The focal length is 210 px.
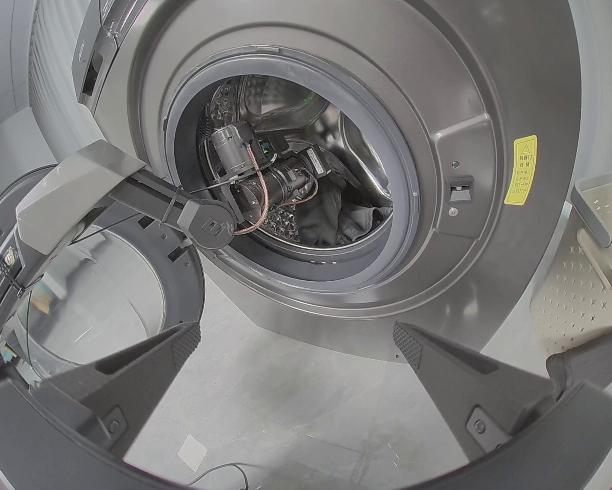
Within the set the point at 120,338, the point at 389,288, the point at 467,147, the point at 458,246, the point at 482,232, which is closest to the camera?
the point at 467,147

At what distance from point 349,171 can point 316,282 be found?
286mm

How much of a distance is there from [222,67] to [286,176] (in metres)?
0.156

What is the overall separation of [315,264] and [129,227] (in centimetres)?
31.3

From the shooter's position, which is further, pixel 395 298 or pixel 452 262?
pixel 395 298

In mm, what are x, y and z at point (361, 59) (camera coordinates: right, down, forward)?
(38, -118, 101)

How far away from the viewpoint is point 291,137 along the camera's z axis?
45.5cm

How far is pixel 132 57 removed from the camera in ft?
0.406

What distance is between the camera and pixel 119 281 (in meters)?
0.270

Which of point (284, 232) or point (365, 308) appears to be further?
point (284, 232)

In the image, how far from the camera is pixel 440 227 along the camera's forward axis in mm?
170

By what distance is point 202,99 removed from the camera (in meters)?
0.174

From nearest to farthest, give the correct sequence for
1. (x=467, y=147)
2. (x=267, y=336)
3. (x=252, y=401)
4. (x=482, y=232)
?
1. (x=467, y=147)
2. (x=482, y=232)
3. (x=252, y=401)
4. (x=267, y=336)

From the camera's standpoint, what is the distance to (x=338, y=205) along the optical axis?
17.13 inches

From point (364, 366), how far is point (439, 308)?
0.328 meters

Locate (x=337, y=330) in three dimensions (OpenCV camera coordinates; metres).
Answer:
(0.065, 0.176, 0.415)

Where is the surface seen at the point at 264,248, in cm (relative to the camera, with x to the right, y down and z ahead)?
(-7.7, 0.7, 38.5)

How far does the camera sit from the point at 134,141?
8.95 inches

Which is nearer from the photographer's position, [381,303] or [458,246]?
[458,246]

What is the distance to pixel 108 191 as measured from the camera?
0.471 feet

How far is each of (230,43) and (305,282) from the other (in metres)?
0.315

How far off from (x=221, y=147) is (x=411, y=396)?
1.969 feet

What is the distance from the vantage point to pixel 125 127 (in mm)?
213
